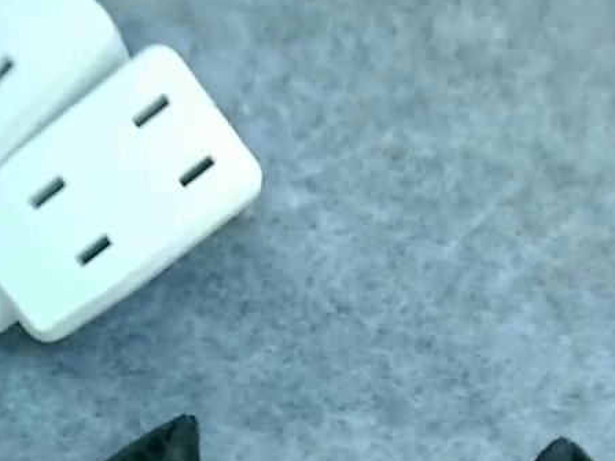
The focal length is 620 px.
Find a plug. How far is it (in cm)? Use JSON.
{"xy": [143, 169], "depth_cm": 10.0}
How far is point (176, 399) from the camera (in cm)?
12.2
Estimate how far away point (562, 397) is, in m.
0.124
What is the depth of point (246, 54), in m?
0.116
